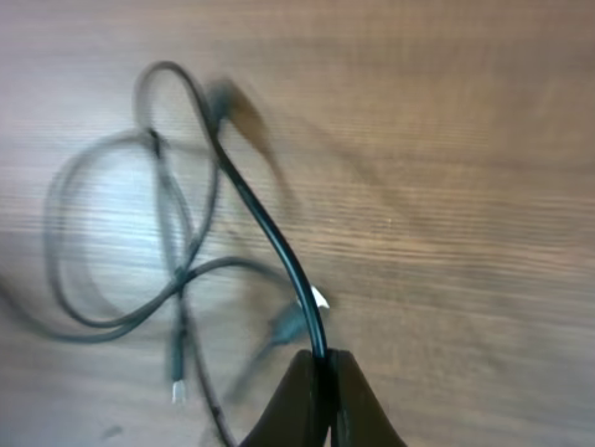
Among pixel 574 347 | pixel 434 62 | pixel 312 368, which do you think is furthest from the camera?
pixel 434 62

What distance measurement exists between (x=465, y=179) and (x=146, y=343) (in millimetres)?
191

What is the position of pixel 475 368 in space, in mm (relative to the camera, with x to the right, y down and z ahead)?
(85, 69, 184)

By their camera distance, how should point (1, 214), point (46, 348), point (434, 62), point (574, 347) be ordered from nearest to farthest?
point (574, 347)
point (434, 62)
point (46, 348)
point (1, 214)

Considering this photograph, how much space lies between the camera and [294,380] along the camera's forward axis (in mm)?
76

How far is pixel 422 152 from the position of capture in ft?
0.668

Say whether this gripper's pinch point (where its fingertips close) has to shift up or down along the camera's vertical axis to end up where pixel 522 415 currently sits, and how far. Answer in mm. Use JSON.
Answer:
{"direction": "down", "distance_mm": 54}

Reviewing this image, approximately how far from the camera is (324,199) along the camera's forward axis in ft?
0.699

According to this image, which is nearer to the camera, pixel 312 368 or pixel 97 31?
pixel 312 368

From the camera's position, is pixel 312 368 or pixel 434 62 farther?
pixel 434 62

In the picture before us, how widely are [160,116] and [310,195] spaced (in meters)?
0.104

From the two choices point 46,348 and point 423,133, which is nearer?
point 423,133

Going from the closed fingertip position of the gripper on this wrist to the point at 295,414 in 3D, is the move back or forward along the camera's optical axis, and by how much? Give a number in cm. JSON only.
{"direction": "back", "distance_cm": 3.1}

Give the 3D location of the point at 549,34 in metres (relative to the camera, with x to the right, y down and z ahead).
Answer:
(0.130, -0.097, 0.196)

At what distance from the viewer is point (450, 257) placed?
7.62 inches

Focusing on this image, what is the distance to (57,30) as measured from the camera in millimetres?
271

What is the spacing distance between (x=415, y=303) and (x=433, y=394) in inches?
1.70

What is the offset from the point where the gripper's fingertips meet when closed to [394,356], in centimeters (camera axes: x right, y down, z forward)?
(4.1, 3.1, 9.9)

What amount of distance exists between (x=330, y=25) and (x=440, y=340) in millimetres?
179

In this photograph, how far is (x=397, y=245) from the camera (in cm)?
20.1

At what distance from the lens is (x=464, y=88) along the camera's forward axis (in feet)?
0.665

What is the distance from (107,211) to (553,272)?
0.795 ft

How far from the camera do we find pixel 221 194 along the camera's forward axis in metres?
0.227

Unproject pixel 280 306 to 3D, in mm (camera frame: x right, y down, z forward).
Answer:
(-8, 43, 211)

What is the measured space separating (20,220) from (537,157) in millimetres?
297

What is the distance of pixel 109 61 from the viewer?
0.258 meters

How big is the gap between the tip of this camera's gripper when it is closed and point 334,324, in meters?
0.110
